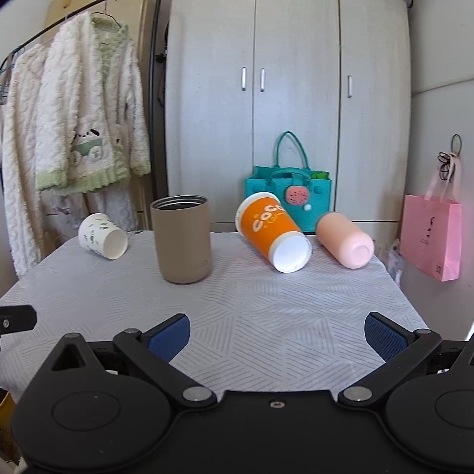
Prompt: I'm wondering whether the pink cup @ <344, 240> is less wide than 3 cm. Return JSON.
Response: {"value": false}

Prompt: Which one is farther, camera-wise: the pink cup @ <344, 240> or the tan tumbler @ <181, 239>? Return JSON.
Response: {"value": "pink cup"}

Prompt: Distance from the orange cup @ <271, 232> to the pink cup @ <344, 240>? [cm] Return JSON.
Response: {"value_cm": 10.4}

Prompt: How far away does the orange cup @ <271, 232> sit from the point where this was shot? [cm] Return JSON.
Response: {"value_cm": 37.5}

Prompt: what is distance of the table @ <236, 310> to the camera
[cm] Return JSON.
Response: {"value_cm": 29.5}

